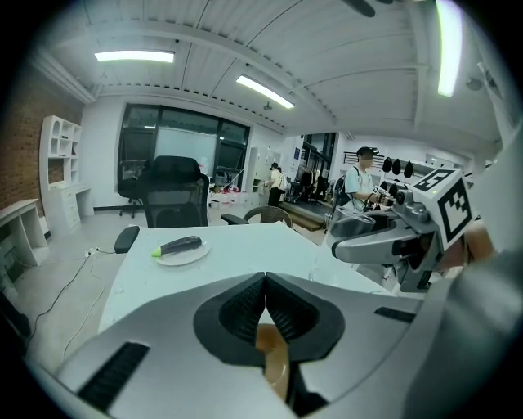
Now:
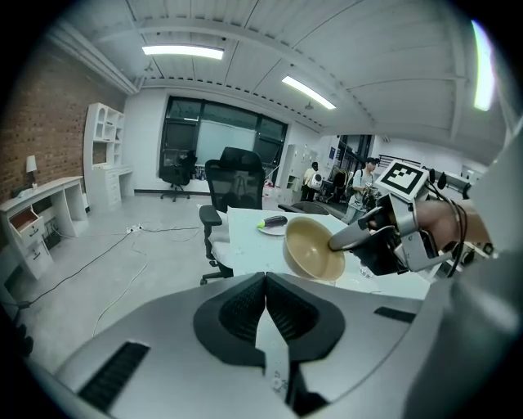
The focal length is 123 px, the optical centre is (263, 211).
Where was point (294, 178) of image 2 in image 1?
[259, 181]
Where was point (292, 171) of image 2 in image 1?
[256, 174]
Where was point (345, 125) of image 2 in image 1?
[306, 124]
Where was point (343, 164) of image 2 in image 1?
[309, 164]
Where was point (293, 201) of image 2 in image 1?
[260, 205]
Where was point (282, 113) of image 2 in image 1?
[242, 116]
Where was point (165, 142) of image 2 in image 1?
[123, 154]
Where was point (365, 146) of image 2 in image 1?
[330, 145]
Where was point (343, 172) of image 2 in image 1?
[309, 171]
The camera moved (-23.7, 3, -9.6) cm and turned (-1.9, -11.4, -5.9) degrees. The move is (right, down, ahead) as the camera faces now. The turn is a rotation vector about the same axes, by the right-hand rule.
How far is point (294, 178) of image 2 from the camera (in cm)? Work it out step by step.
Match in image 1: (259, 181)
Lens distortion: small
With the camera's turn undone = (259, 181) rotated by (1.9, 11.4, 5.9) degrees = (287, 177)
Shift in x = 287 - 294 = -7 px, too small to triangulate
Depth by eye ~ 356.6 cm
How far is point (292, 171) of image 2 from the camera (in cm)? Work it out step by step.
Match in image 1: (256, 174)
Lens distortion: small
With the camera's turn undone = (256, 174) rotated by (1.9, 11.4, 5.9) degrees = (285, 170)
Shift in x = 285 - 292 = -7 px, too small to triangulate
Depth by eye ~ 340.0 cm
